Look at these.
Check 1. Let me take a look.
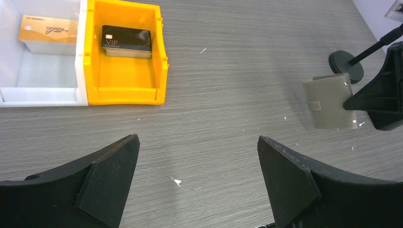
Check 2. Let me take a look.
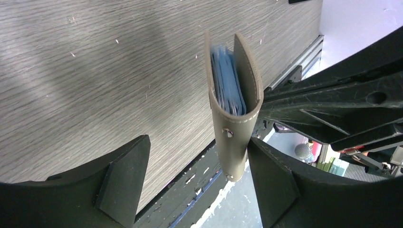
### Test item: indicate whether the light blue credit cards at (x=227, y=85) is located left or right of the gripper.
right

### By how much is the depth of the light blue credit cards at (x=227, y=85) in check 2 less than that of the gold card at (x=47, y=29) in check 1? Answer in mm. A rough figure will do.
225

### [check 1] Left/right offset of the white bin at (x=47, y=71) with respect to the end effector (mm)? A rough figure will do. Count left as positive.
260

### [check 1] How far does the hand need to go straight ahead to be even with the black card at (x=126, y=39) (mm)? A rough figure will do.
278

